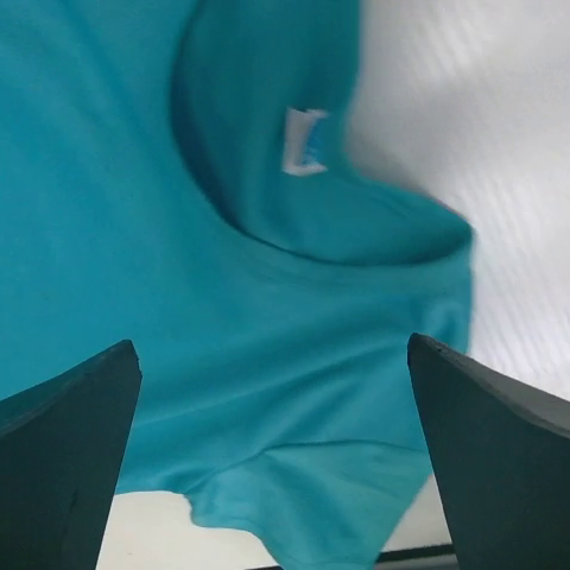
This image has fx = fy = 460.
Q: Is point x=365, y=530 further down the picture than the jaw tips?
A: yes
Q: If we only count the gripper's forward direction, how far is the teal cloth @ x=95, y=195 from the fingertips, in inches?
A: 4.0 inches
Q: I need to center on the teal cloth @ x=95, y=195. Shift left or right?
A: left
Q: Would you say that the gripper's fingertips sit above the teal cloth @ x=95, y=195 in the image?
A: no
